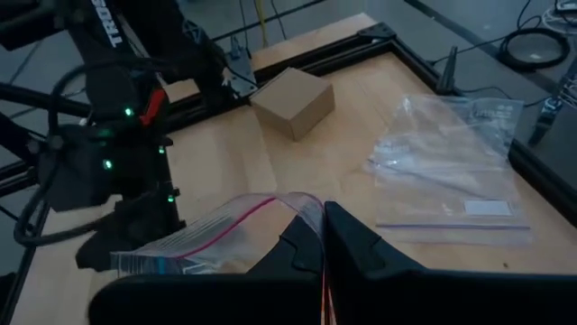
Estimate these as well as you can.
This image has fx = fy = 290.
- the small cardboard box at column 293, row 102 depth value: 19.0 inches.
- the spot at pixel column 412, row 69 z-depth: 21.3 inches.
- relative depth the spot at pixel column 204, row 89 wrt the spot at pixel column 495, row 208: 8.3 inches.
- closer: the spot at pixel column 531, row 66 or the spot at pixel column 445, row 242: The spot at pixel column 445, row 242.
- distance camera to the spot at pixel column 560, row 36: 59.8 inches.
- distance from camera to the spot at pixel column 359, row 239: 2.8 inches.
